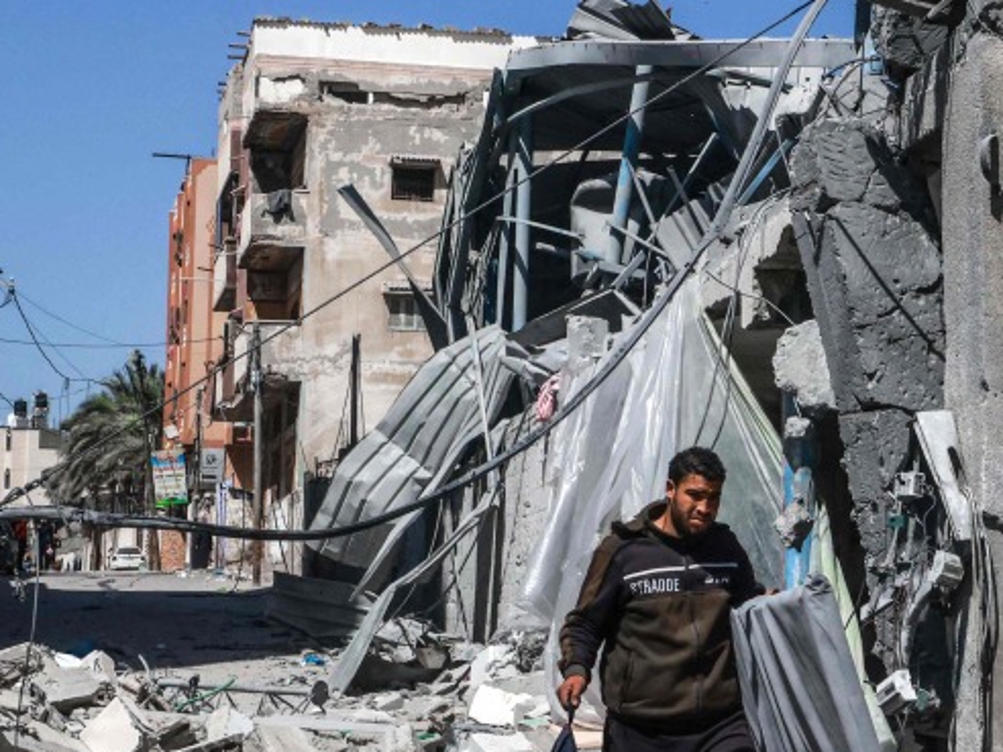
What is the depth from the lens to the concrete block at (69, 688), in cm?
1002.3
